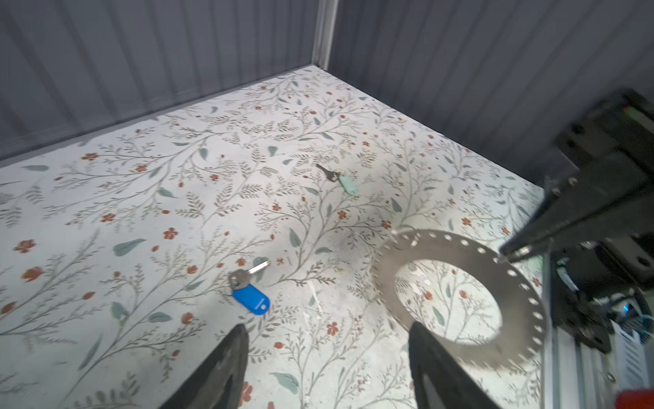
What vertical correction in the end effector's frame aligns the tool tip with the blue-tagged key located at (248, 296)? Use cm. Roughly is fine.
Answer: down: 12
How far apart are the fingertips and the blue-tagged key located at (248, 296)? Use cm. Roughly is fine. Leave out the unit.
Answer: 20
